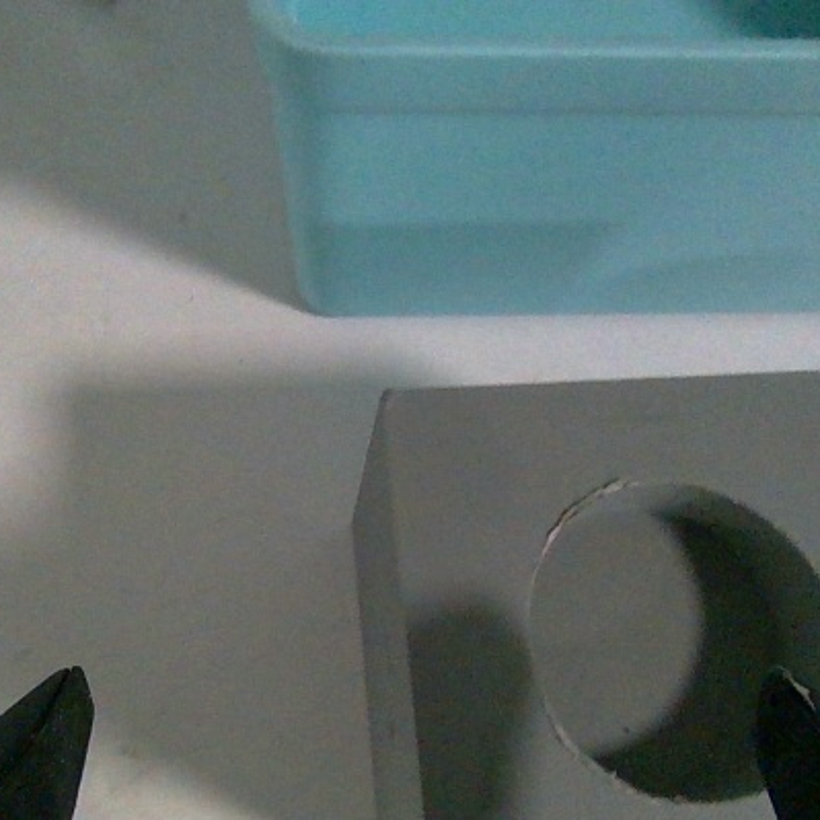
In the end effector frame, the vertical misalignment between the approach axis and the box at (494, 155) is 1.9 inches up.
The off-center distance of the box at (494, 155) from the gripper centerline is 0.9 inches to the right.
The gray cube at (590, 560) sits 5.6 inches from the camera.
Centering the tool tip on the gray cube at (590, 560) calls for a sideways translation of 1.4 inches to the right.
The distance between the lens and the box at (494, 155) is 6.3 inches.
